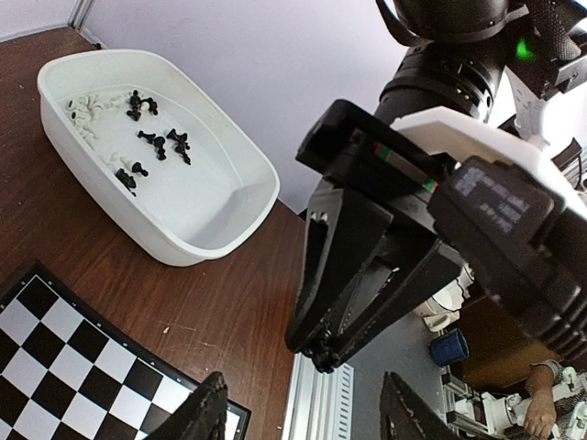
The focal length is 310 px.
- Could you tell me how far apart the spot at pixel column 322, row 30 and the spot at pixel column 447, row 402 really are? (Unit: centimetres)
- ~88.0 centimetres
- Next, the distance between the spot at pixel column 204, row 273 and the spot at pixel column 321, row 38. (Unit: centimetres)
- Roughly 44.0 centimetres.
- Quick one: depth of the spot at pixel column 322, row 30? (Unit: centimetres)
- I'd say 47.0 centimetres.
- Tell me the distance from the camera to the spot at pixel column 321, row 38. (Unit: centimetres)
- 47.8 centimetres, roughly.
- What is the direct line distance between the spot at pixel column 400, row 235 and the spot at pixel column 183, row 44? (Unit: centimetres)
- Close to 58.9 centimetres.
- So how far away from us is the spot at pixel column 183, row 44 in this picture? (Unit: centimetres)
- 50.5 centimetres, roughly.
